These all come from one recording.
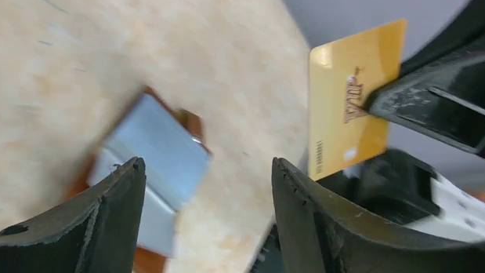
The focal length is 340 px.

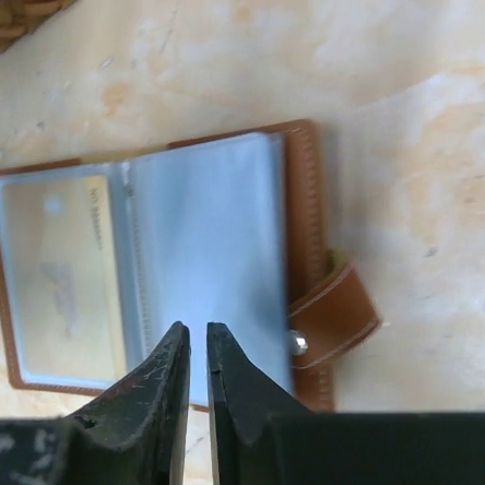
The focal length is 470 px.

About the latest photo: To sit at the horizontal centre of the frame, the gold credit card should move right.
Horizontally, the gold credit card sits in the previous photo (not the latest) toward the right.
